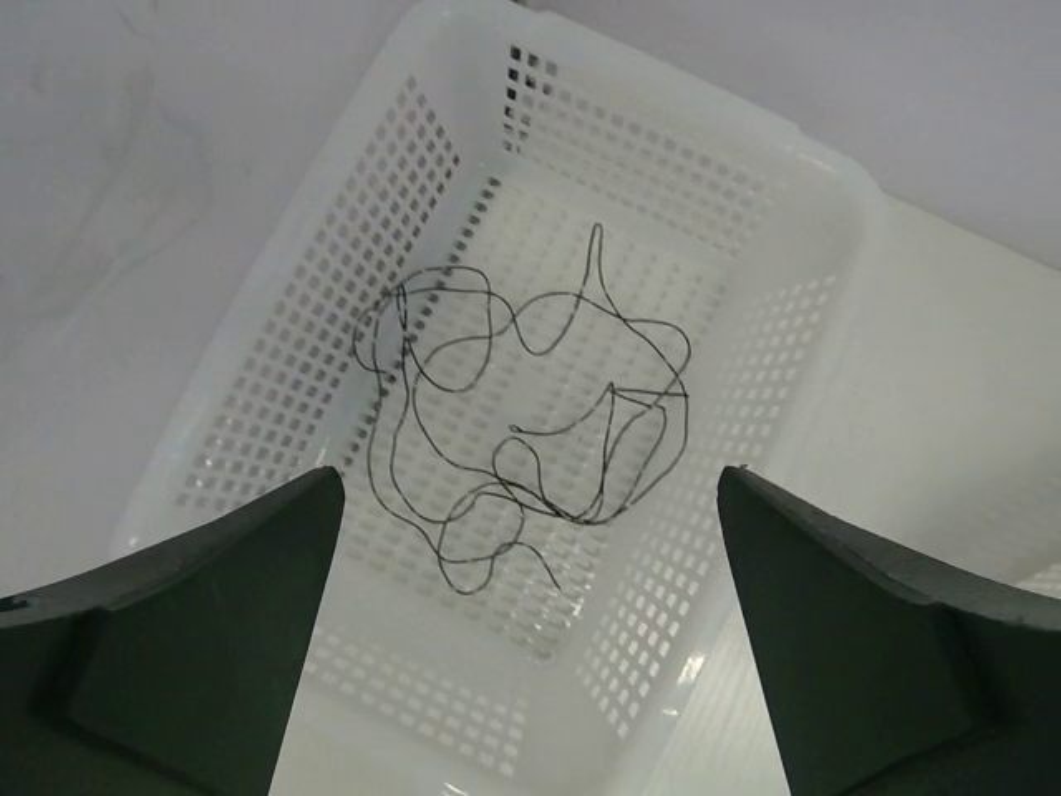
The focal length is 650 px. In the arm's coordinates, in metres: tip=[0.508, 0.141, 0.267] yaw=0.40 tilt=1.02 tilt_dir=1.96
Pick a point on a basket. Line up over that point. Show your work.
Basket: pixel (503, 131)
Spot straight below the gripper: (509, 501)
Offset right in the image ≈ -0.004 m
Offset up in the image ≈ 0.227 m
Image right, in the arm's axes = (cos(yaw), sin(yaw)) = (cos(0.40), sin(0.40)) = (0.921, 0.389)
Image up, in the arm's axes = (-sin(yaw), cos(yaw)) = (-0.389, 0.921)
Move = offset right * image right + offset up * image up = -0.004 * (0.921, 0.389) + 0.227 * (-0.389, 0.921) = (-0.092, 0.208) m
Target = tip + move = (0.508, 0.141) + (-0.092, 0.208) = (0.416, 0.349) m
Distance to move = sqrt((-0.092)^2 + 0.208^2) = 0.227 m
Lined up before the move (within 0.02 m)? 0.227 >= 0.02, so no
